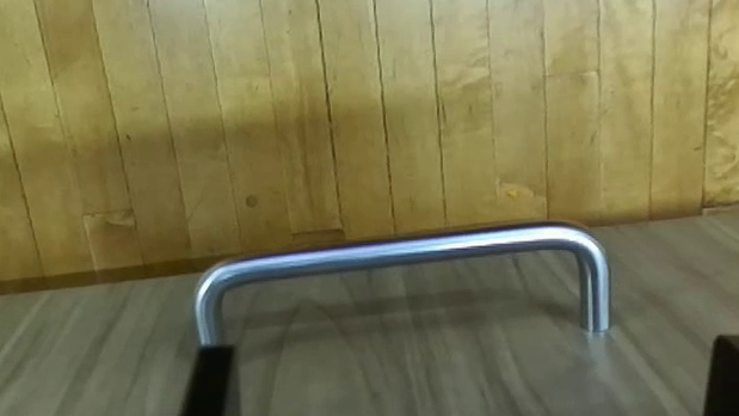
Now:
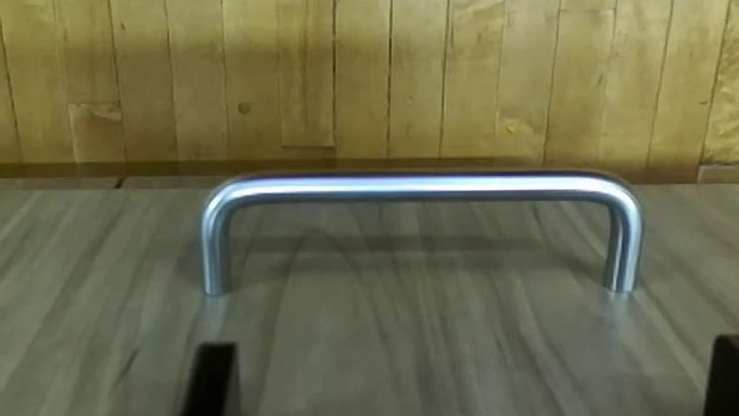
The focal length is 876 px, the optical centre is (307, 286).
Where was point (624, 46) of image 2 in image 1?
[612, 103]
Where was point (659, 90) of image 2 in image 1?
[652, 141]
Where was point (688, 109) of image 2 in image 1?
[682, 156]
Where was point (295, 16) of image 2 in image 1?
[291, 109]
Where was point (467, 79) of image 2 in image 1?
[463, 151]
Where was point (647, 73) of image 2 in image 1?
[638, 126]
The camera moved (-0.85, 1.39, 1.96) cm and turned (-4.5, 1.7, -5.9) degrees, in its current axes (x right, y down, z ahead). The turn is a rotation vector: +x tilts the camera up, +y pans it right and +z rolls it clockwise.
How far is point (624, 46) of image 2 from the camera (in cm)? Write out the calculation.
Match in image 1: (612, 103)
Lens distortion: small
With the camera's turn undone = (612, 103) rotated by (4.5, -1.7, 5.9) degrees = (609, 64)
Parallax in y = 64 − 46 = 18 px
Pixels from centre = 64 − 286 = -222 px
Depth = (focal length × move down − pixels from centre × move ahead) ÷ parallax = (876 × 1.39 − (-222) × 1.96) ÷ 18 = (1217.64 − (-435.12)) ÷ 18 = 1652.76 ÷ 18 = 91.8 cm
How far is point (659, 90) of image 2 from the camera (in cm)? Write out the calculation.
Match in image 1: (652, 141)
Lens distortion: small
With the camera's turn undone = (652, 141) rotated by (4.5, -1.7, 5.9) degrees = (644, 107)
Parallax in y = 107 − 90 = 17 px
Pixels from centre = 107 − 286 = -179 px
Depth = (focal length × move down − pixels from centre × move ahead) ÷ parallax = (876 × 1.39 − (-179) × 1.96) ÷ 17 = (1217.64 − (-350.84)) ÷ 17 = 1568.48 ÷ 17 = 92.3 cm
